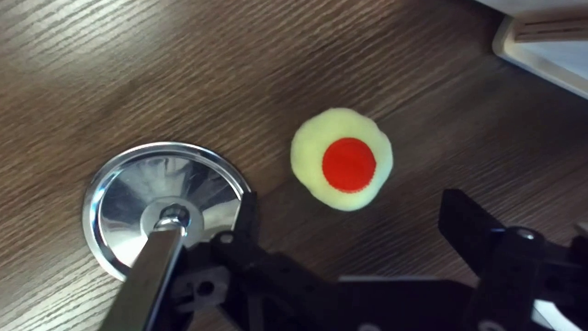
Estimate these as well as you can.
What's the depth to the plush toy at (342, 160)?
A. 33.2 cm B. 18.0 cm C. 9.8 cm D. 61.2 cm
B
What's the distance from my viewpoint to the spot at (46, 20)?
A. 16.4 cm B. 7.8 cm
A
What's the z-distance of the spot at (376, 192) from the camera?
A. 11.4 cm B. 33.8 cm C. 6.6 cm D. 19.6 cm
D
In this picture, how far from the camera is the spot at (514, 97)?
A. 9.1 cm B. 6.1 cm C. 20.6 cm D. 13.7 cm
C
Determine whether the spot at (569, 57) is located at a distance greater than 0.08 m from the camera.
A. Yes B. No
A
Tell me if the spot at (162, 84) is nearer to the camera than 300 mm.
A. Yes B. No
A
